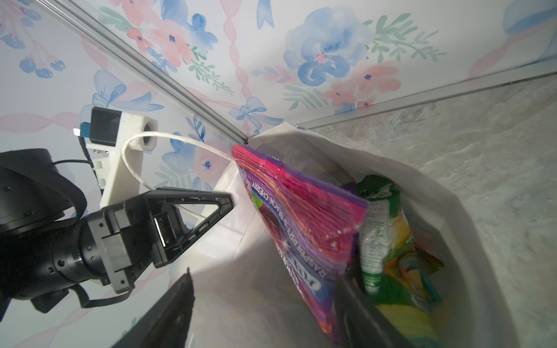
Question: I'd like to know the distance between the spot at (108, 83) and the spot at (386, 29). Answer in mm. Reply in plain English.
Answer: Looks like 593 mm.

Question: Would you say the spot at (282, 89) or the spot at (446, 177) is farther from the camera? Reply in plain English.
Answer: The spot at (282, 89) is the more distant one.

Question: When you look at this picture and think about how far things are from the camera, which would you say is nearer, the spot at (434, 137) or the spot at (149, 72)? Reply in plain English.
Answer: Looks like the spot at (434, 137).

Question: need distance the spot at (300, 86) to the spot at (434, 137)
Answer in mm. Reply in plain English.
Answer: roughly 274 mm

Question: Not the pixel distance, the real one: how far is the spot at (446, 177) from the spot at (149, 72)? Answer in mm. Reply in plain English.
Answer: Roughly 669 mm.

